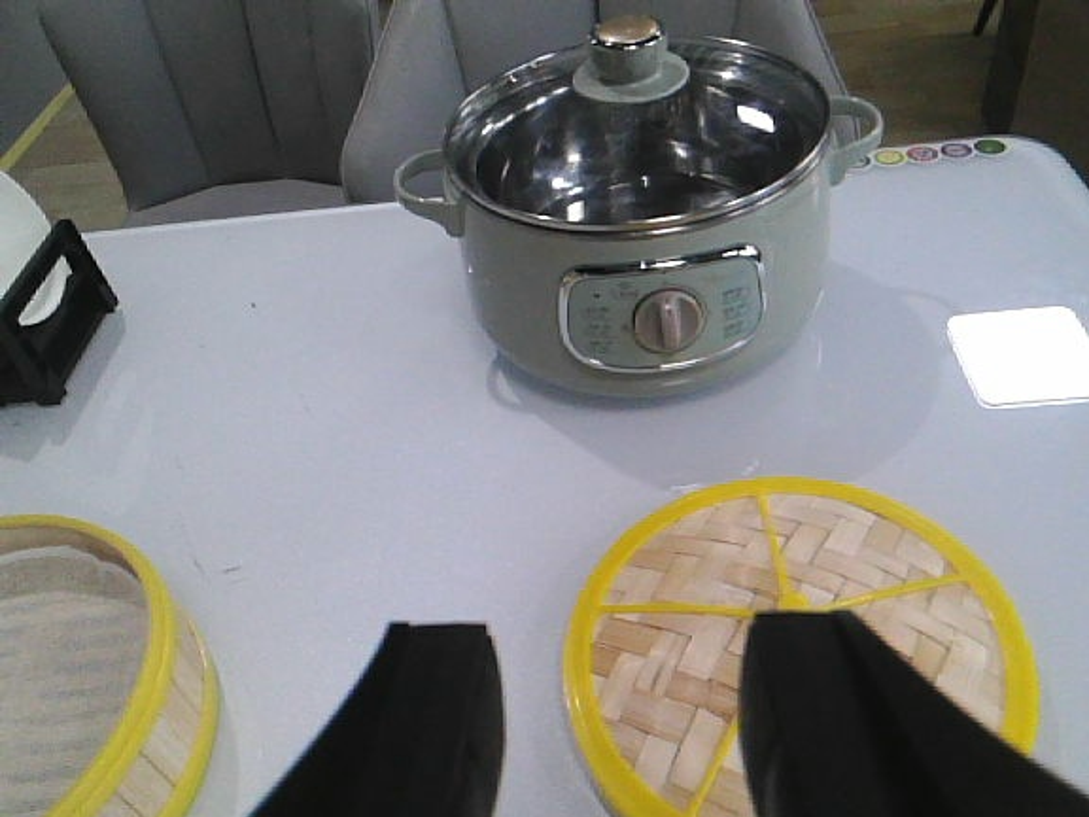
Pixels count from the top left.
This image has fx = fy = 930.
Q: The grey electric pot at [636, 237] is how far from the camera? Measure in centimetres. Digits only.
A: 50.3
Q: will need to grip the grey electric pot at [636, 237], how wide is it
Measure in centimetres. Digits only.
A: 25.1
